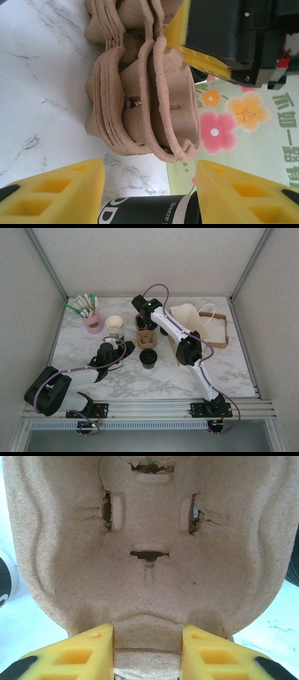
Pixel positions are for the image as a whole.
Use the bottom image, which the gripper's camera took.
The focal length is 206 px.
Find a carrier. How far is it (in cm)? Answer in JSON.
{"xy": [151, 534], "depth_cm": 12.9}
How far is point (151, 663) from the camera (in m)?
0.082
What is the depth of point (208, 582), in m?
0.097
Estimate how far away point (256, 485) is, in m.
0.076
